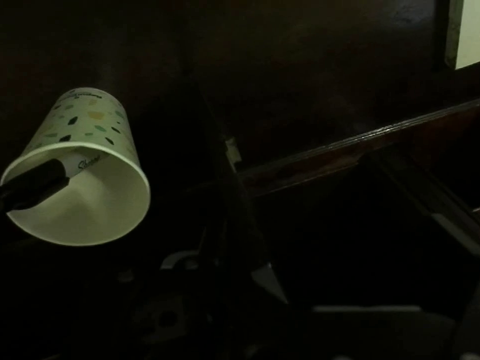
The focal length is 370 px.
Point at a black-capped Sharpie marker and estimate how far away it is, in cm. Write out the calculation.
Pixel: (42, 182)
Edges: (39, 165), (54, 193)
Apparent span = sqrt((54 - 39)^2 + (193 - 165)^2) = 32 px
Real span: about 2.0 cm
Depth = focal length * real span / apparent span = 370 * 2.0 / 32 = 23.1 cm
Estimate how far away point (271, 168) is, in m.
0.41
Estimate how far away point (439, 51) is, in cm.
37.7
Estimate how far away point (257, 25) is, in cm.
31.0
